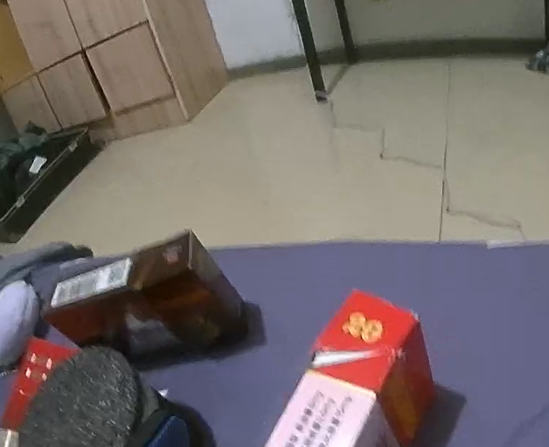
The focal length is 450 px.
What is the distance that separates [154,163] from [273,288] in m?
1.601

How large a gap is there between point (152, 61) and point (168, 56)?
0.072 m

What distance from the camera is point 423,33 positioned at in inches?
69.24

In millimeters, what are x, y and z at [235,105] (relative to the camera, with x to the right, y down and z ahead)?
(-181, -518, 1945)

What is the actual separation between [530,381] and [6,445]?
275 millimetres

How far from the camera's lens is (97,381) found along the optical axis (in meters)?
0.167

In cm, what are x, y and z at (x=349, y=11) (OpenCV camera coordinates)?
(28.6, -93.7, 182.2)

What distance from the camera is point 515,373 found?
15.7 centimetres

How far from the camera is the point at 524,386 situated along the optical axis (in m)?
0.151

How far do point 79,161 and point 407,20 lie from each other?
157.6cm

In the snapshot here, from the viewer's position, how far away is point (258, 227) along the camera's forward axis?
1.197 meters

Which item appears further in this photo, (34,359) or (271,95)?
(271,95)

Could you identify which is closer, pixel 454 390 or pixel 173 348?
pixel 454 390

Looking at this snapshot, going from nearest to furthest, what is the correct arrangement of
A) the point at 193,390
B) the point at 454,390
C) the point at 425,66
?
the point at 454,390 < the point at 193,390 < the point at 425,66

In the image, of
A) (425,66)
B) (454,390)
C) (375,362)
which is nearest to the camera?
(375,362)

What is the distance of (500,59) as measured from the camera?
163.3 cm

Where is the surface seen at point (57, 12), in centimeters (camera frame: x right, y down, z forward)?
(-100.6, -96.4, 171.5)

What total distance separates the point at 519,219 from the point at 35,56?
84.74 inches

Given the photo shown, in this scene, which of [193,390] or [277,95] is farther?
[277,95]

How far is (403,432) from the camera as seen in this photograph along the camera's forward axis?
0.135 m

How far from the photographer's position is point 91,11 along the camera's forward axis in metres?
1.683

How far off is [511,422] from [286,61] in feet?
6.894

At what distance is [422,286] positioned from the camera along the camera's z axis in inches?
8.29
